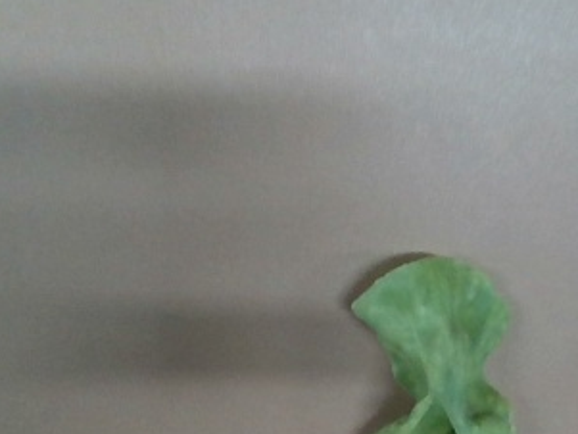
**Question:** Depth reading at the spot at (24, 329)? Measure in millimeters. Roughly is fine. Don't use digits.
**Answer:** Three hundred forty-five millimetres.

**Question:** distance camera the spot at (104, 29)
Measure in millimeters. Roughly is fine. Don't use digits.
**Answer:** Three hundred nineteen millimetres.

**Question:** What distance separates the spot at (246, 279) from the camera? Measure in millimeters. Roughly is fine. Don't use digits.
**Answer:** Three hundred thirty-three millimetres.

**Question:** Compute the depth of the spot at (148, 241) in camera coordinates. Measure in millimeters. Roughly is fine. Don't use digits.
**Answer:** Three hundred thirty-three millimetres.

